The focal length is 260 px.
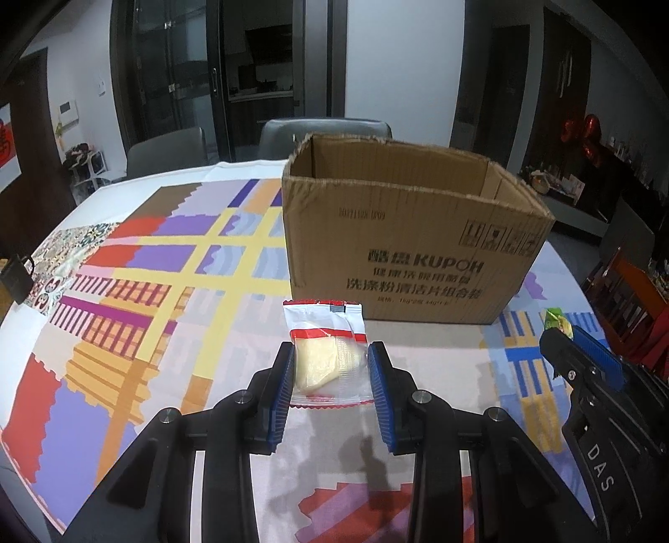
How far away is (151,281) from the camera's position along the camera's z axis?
0.995 feet

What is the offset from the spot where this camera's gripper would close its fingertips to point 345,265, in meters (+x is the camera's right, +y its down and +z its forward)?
(0.012, -0.050, 0.081)

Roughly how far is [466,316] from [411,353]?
0.247ft

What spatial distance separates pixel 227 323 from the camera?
0.261 m

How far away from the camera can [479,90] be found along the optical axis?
7.164 feet

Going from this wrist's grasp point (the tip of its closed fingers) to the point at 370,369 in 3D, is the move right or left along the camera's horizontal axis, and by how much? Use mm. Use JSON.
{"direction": "right", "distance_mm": 18}

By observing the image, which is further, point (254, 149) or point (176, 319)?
point (254, 149)

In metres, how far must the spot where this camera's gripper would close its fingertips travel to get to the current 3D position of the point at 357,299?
0.115

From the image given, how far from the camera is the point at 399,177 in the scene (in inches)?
11.31

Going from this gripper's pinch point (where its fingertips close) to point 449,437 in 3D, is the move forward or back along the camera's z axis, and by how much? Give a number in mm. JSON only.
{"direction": "back", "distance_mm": 75}

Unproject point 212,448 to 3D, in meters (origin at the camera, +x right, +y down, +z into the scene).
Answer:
(-0.030, 0.042, 0.051)

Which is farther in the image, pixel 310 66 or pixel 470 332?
pixel 310 66

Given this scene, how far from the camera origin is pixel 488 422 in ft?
0.197

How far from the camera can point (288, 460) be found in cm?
16.8

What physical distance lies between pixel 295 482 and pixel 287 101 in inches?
135.61

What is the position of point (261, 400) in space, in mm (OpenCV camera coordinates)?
(-22, 37, 75)

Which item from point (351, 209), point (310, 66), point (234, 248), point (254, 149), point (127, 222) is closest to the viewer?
point (351, 209)

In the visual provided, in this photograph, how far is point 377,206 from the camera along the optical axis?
0.555 feet

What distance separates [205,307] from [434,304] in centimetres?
25.2

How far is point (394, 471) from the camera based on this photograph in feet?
0.528

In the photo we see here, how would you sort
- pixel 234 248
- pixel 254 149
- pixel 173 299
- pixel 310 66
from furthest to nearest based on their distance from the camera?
pixel 254 149 > pixel 310 66 > pixel 234 248 > pixel 173 299

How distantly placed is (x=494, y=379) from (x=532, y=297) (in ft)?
0.545

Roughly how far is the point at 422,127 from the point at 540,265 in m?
1.126

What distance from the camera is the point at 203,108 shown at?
2134 mm

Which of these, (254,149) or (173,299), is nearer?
(173,299)

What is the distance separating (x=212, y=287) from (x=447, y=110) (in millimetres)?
1396

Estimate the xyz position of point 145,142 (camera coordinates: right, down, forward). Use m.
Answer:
(-0.681, -0.520, 0.652)
